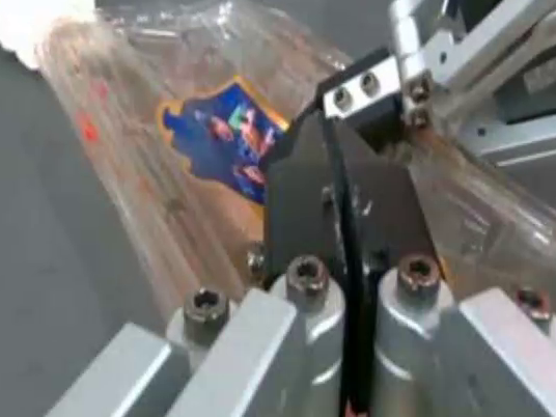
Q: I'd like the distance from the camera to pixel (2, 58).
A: Roughly 25 centimetres.
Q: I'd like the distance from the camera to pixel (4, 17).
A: Roughly 24 centimetres.
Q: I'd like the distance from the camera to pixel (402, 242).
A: Roughly 10 centimetres.
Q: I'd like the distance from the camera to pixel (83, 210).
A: Roughly 19 centimetres.
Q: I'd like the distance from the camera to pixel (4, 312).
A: Roughly 16 centimetres.
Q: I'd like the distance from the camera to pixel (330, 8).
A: Roughly 30 centimetres.
